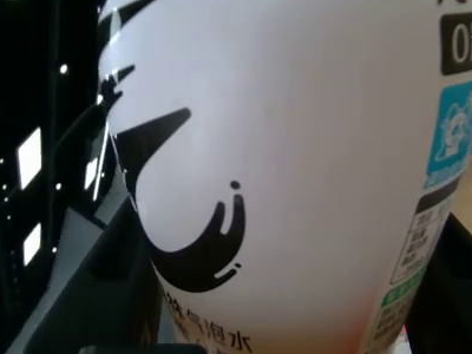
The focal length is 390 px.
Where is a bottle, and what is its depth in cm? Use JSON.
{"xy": [297, 106], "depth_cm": 5.3}
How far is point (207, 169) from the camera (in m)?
0.060
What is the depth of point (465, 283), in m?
0.078
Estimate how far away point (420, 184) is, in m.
0.061
